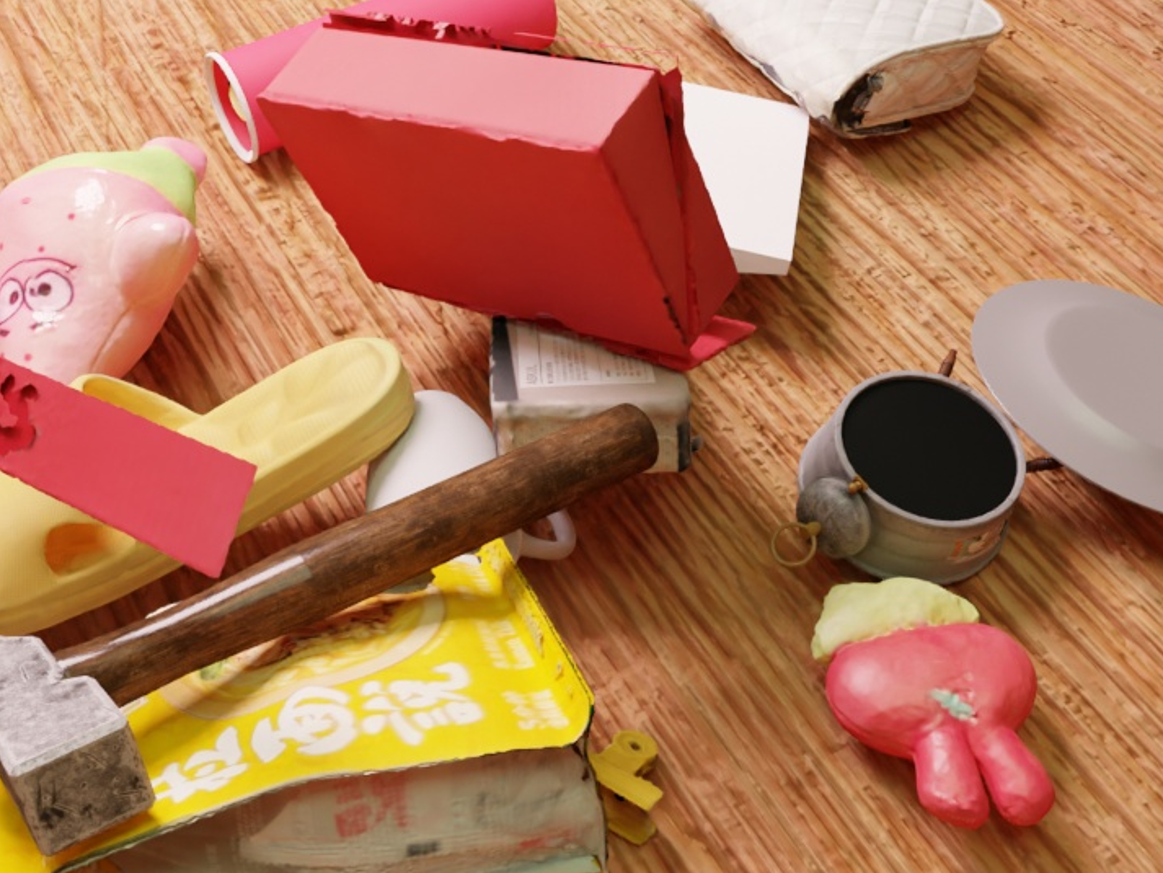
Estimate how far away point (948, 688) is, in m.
0.624
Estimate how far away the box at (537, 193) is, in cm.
77.3
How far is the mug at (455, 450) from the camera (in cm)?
72.9
